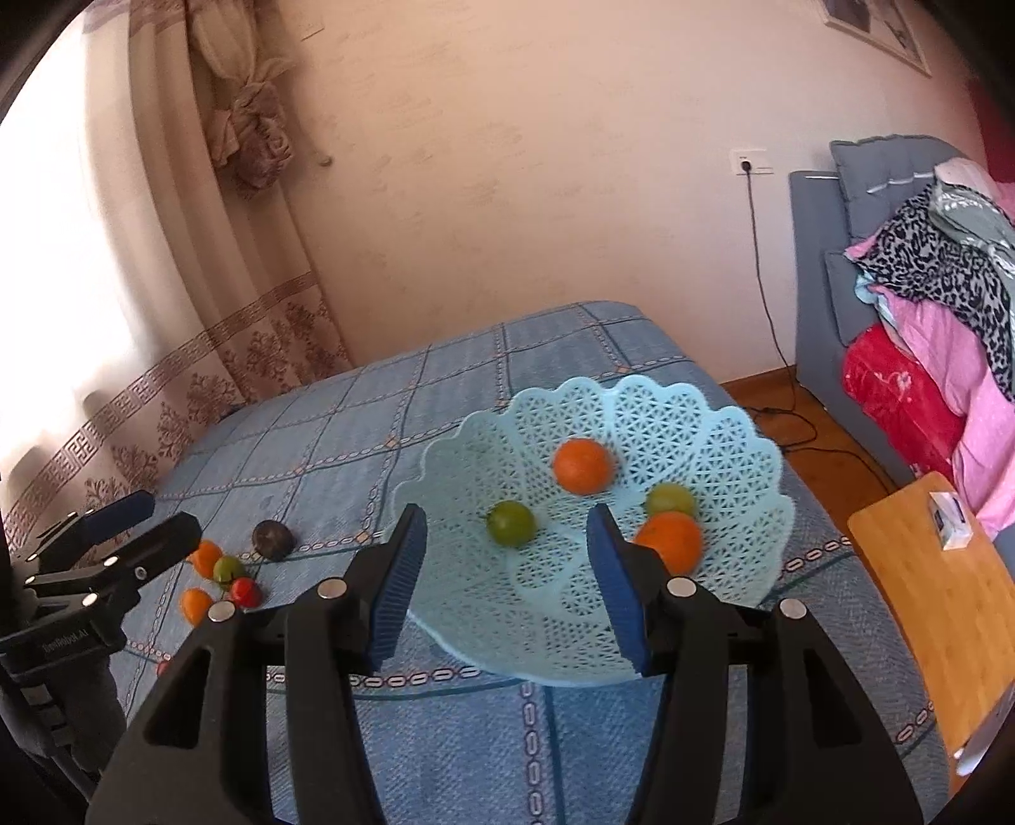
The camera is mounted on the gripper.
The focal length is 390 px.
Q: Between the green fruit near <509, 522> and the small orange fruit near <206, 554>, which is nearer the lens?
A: the green fruit
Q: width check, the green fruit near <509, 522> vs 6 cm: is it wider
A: no
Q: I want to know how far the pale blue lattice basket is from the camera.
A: about 19.2 cm
